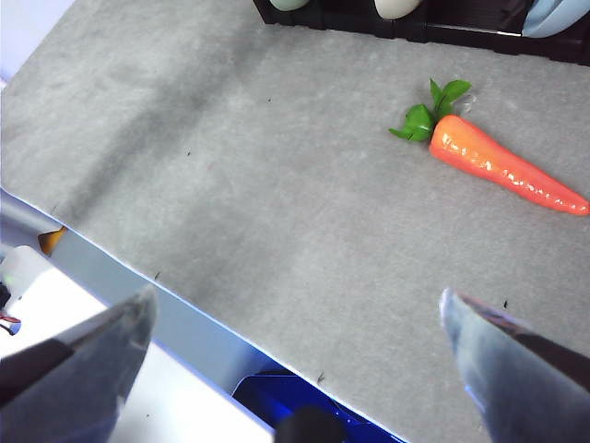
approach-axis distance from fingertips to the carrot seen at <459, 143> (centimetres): 24.9
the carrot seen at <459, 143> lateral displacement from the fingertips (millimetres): right by 138
